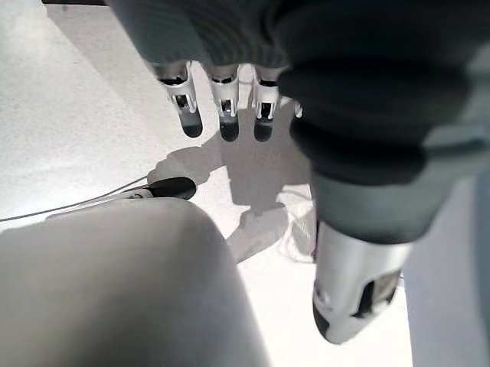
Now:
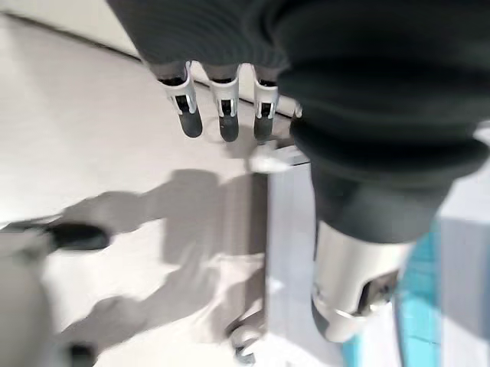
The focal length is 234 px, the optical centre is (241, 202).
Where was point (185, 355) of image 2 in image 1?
[283, 278]
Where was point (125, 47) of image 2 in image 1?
out of view
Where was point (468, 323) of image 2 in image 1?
out of view
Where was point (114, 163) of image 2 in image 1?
[176, 125]
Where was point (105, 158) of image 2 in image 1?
[168, 123]
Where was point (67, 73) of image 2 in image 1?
[110, 48]
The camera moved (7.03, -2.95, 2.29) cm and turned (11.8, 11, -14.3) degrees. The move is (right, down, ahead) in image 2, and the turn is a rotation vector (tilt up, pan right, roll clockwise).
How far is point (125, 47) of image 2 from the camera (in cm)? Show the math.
In image 1: out of view, so can't triangulate
Depth by eye ≈ 60.0 cm
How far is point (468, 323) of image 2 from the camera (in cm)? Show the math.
In image 1: out of view, so can't triangulate
Depth by eye ≈ 28.9 cm
